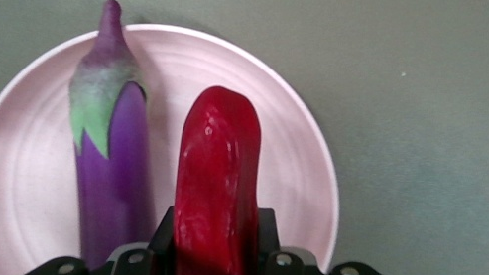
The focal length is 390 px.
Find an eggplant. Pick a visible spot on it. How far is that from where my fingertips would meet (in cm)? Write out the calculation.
Where the fingertips would meet: at (220, 245), depth ≈ 16.4 cm
Eggplant: at (110, 154), depth ≈ 17.3 cm
Ahead = object depth - fingertip depth = 17.3 - 16.4 = 0.9 cm
Right of the fingertips ≈ -5.0 cm
Down from the fingertips ≈ -3.8 cm
Distance = √(ahead² + right² + down²) = √(0.9² + (-5.0)² + (-3.8)²) = 6.3 cm
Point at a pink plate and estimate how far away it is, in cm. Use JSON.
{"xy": [22, 154], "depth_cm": 21.5}
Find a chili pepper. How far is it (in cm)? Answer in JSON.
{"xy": [212, 204], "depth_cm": 12.1}
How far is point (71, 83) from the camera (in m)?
0.176
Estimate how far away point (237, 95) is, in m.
0.132
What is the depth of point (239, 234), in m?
0.121
